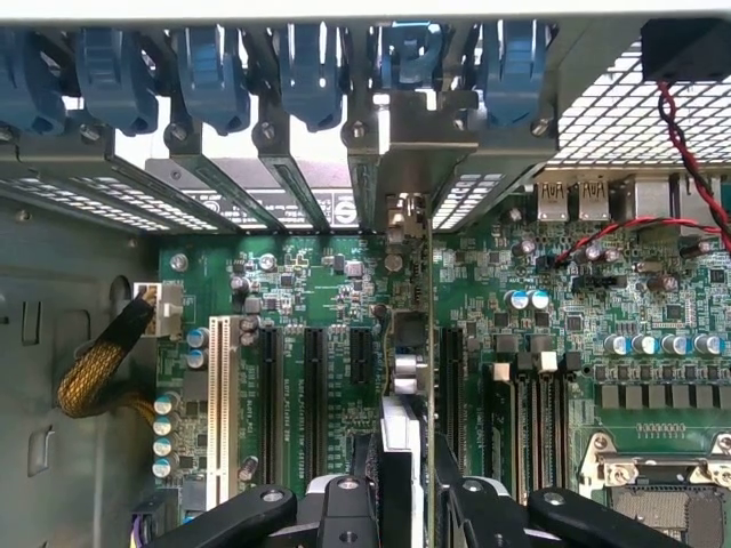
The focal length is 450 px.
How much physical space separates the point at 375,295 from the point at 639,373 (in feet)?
0.415

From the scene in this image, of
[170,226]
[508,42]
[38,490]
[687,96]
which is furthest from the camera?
[170,226]

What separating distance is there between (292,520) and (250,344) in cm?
11.1

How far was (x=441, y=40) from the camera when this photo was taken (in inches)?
3.53

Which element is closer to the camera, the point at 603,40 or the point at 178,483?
the point at 603,40

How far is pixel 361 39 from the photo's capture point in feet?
0.299

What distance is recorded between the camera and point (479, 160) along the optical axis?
0.105 m

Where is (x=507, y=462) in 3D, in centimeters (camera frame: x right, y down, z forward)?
(6.4, 8.2, 20.0)

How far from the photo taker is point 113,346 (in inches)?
5.76

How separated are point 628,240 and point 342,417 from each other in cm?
15.6

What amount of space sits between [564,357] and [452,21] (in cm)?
16.3

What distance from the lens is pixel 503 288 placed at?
0.686 ft

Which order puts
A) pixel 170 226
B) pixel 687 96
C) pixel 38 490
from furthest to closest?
pixel 170 226
pixel 38 490
pixel 687 96

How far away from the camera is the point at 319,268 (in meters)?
0.212

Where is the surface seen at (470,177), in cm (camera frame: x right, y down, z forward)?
(2.8, -2.7, 11.8)

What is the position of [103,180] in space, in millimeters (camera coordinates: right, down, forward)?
(-70, -27, 120)

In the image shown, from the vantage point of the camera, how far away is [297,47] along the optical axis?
3.36 inches

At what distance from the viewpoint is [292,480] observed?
20.5cm

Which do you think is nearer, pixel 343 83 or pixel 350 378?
pixel 343 83

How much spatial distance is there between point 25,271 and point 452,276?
0.538ft

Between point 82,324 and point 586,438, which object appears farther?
point 586,438

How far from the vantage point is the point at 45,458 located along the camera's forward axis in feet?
0.492

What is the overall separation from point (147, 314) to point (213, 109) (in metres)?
0.101
